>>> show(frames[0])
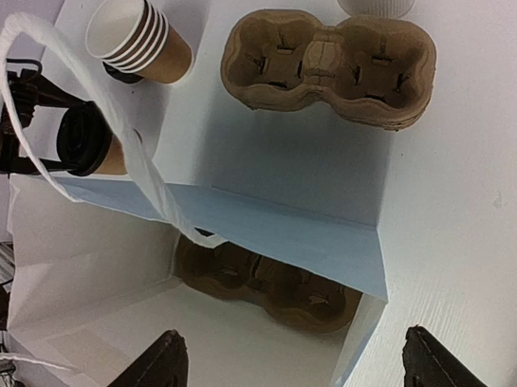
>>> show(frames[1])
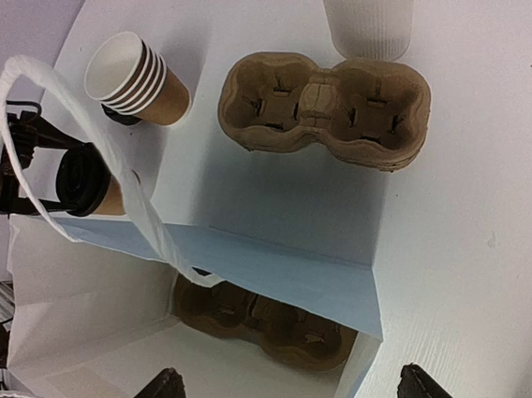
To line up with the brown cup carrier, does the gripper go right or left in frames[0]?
right

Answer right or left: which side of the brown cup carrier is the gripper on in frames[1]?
left

